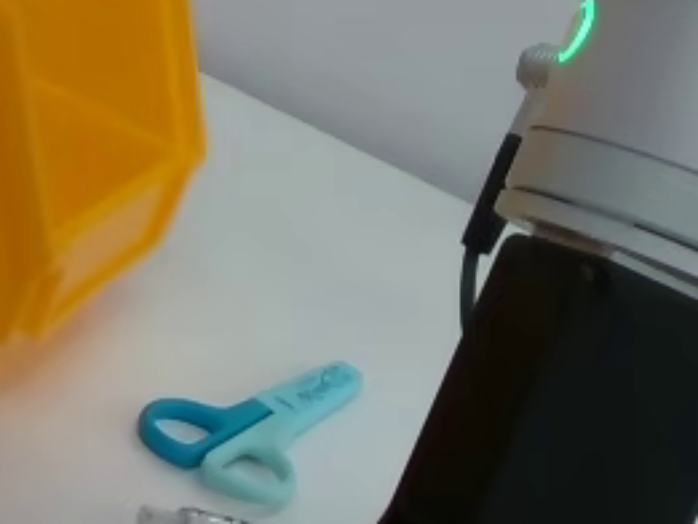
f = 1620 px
is the surface at 217,311 closer than 60 inches to the camera
(Y/N)
Answer: Y
Say whether the surface at 410,177 is located less than 20 inches from the camera that shot this. (Y/N)
Answer: N
Out of the surface at 514,506 and the scissors @ 247,413, which is closer in?
Answer: the surface at 514,506
The surface at 578,70 — depth? Roughly is fine.
Answer: 11 inches
Which is at a greater distance from the camera, the surface at 260,335 or the surface at 576,233?
Answer: the surface at 260,335
camera to the surface at 303,418 distance pls
Roughly is fine.
Answer: 21 inches
Estimate the distance that separates the surface at 578,70 and the scissors @ 247,413. Roughly is fine.
Answer: 11 inches
